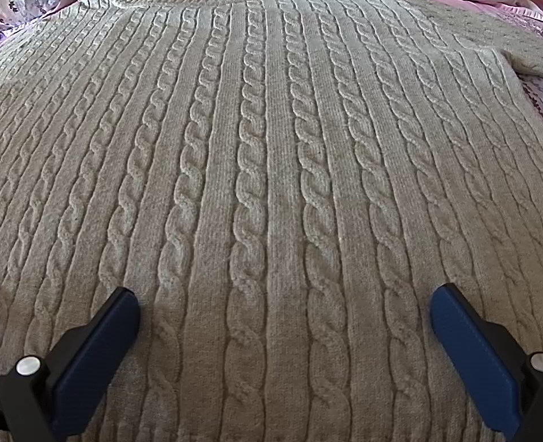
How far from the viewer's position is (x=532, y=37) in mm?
266

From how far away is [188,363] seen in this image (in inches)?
3.99

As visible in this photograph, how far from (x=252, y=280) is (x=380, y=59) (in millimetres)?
171

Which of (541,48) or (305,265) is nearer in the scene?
(305,265)

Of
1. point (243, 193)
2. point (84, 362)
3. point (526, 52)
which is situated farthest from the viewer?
point (526, 52)

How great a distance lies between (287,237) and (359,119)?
3.14 inches

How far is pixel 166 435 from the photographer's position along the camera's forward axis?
88mm

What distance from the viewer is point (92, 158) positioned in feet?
0.526

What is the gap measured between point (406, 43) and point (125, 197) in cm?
21.7

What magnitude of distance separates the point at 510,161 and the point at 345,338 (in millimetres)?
123

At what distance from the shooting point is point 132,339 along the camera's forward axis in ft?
0.336

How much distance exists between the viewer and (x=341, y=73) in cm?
19.4

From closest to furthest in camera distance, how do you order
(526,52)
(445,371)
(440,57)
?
(445,371) → (440,57) → (526,52)

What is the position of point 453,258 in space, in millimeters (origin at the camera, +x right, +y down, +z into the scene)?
(67, 15, 117)

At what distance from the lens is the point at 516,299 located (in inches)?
4.08

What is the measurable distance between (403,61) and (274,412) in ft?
0.701

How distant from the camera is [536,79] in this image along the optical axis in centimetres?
21.0

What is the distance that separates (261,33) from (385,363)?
236mm

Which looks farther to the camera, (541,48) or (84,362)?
(541,48)

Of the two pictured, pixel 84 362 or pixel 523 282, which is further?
pixel 523 282

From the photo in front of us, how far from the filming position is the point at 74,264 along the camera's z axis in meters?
0.124

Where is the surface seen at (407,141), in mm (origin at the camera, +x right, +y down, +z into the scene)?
(66, -38, 156)

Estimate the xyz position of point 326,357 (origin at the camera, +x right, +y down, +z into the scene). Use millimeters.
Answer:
(16, 42, 101)
